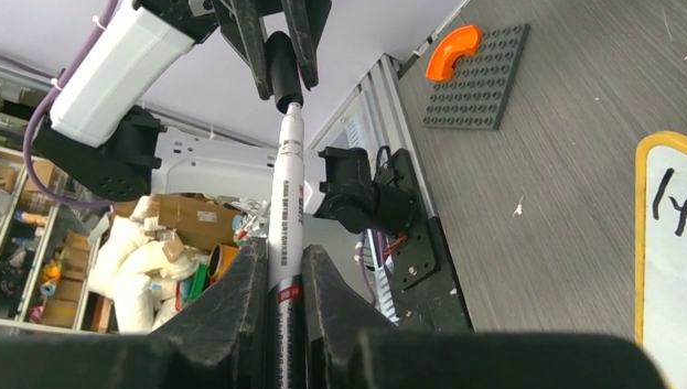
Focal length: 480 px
The scene depth at the point at (x=13, y=279) is 132.4 in.
Of the point at (x=657, y=258) and the point at (x=18, y=277), the shallower in depth is the point at (x=657, y=258).
In the real scene, the point at (x=13, y=279) and the point at (x=657, y=258) are separated by 162.2 in, point to point.
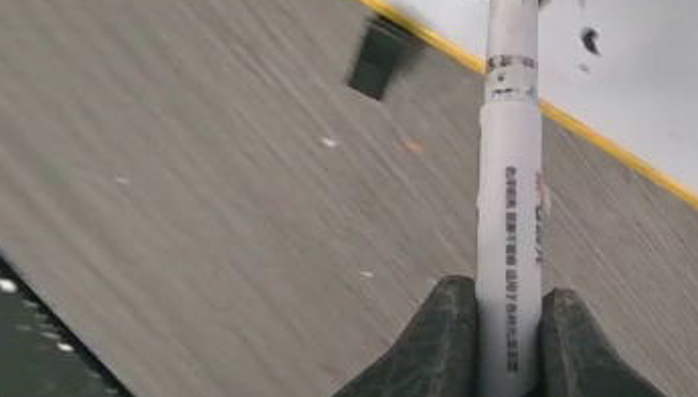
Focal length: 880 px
The scene depth at the point at (x=239, y=298) is 13.2 in.
Of the point at (x=63, y=98) and the point at (x=690, y=108), the shallower in depth is the point at (x=690, y=108).
In the real scene, the point at (x=690, y=108) and the point at (x=326, y=94) are separated by 5.1 in, point to point.
